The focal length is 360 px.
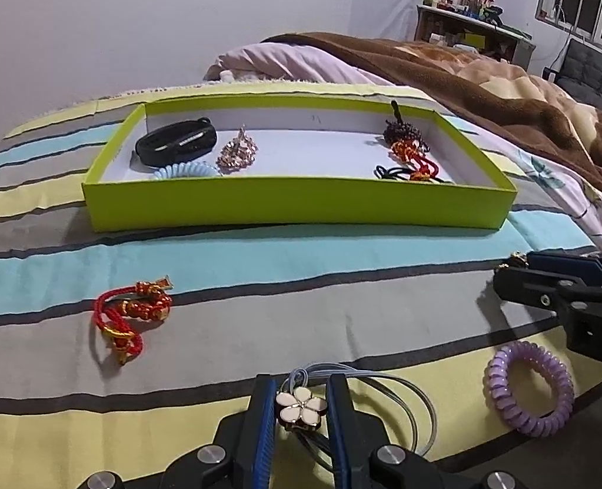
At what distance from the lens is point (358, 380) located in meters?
0.141

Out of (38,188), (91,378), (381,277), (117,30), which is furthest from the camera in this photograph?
(117,30)

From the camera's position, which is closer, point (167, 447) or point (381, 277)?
point (167, 447)

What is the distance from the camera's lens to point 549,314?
180 mm

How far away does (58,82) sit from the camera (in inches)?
36.49

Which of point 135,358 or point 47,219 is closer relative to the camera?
point 135,358

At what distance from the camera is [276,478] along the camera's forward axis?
10.7cm

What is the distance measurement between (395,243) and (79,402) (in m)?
0.187

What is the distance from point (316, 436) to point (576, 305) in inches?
4.45

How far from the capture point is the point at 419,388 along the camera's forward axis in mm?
139

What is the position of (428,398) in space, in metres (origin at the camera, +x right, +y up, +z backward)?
(0.054, -0.064, -0.136)

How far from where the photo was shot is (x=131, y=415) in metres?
0.119

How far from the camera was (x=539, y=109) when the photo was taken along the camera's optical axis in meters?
0.599

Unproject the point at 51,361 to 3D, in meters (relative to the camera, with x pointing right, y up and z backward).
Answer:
(-0.116, -0.050, -0.131)

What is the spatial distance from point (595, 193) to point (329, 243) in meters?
0.498

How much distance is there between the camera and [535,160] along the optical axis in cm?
46.6

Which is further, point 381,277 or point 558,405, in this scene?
point 381,277

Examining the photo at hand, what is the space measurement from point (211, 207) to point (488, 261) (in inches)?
6.80

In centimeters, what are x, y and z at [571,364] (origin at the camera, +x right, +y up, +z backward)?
(15.1, -6.1, -15.1)

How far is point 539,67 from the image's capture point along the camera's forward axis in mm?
1859

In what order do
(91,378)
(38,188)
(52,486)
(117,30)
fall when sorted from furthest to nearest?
(117,30)
(38,188)
(91,378)
(52,486)

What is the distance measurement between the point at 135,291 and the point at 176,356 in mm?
42

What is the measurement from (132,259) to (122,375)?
0.072m
